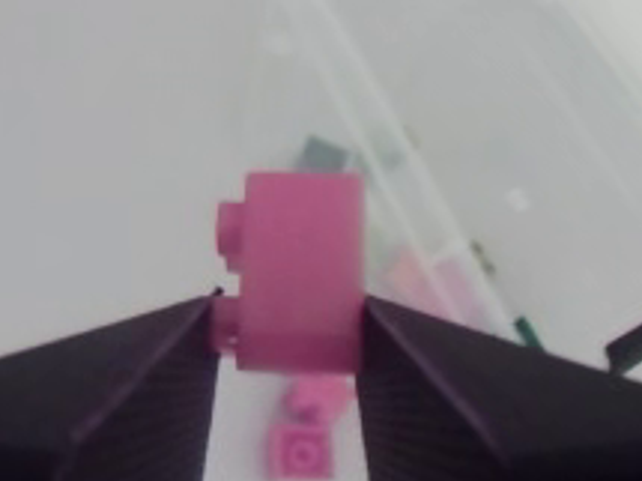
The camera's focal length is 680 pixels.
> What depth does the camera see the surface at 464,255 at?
Around 25.5cm.
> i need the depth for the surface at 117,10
About 49.7cm from the camera.
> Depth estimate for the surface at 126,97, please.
Roughly 45.9cm.
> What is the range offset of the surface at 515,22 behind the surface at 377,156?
It's 13.6cm farther away.
